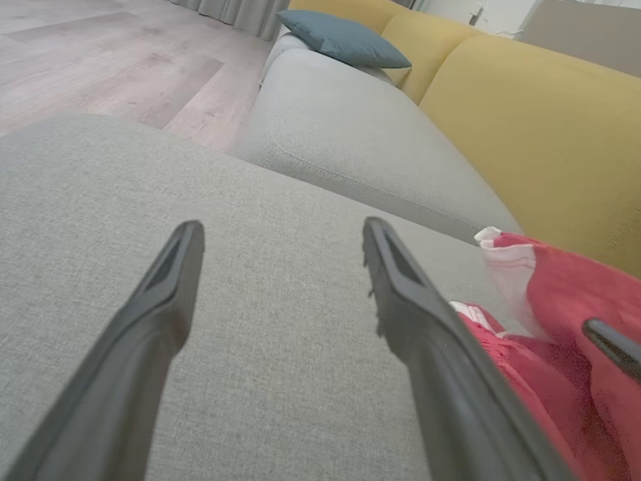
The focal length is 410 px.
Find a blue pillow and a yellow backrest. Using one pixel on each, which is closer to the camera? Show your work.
Blue pillow: pixel (344, 40), depth ≈ 168.7 cm
Yellow backrest: pixel (583, 145), depth ≈ 78.0 cm
Comparison: 78.0 < 168.7
Closer to the camera: yellow backrest
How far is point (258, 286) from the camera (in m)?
0.303
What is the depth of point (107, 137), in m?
0.434
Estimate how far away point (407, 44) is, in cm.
206.7
